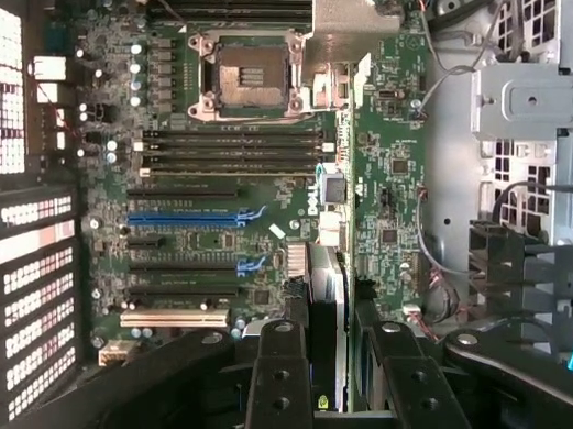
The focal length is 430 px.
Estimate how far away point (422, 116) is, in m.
0.34
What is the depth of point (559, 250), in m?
0.28
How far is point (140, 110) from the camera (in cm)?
35.1
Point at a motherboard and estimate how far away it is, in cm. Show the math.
Location: (219, 169)
Opposite edges: (78, 165), (422, 156)
Size in pixels = sqrt((422 - 78)^2 + (165 - 156)^2) = 344 px
Physical size: about 28.2 cm
Distance = focal length * physical size / size in pixels = 430 * 28.2 / 344 = 35.2 cm
